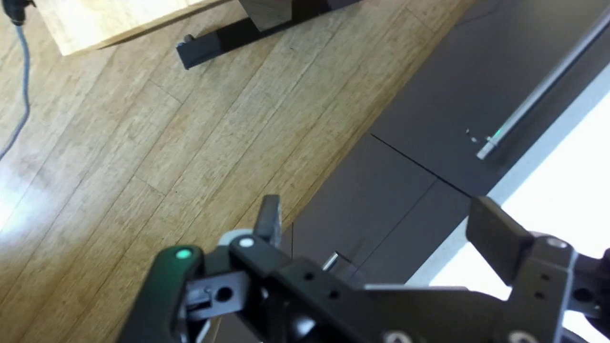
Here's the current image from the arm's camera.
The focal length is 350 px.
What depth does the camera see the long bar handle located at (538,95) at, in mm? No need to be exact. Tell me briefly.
Roughly 444 millimeters from the viewpoint.

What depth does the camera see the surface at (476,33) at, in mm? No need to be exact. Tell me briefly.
Roughly 875 millimeters from the viewpoint.

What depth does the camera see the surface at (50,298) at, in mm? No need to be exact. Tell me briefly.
Roughly 1377 millimeters from the viewpoint.

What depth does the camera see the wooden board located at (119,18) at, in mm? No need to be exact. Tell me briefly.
Roughly 480 millimeters from the viewpoint.

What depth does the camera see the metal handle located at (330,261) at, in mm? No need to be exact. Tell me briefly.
Roughly 647 millimeters from the viewpoint.

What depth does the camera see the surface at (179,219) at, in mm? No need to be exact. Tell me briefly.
Roughly 1325 millimeters from the viewpoint.

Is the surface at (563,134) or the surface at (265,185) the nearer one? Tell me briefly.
The nearer one is the surface at (563,134).

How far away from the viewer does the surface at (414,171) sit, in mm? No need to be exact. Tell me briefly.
Estimated at 656 millimeters.

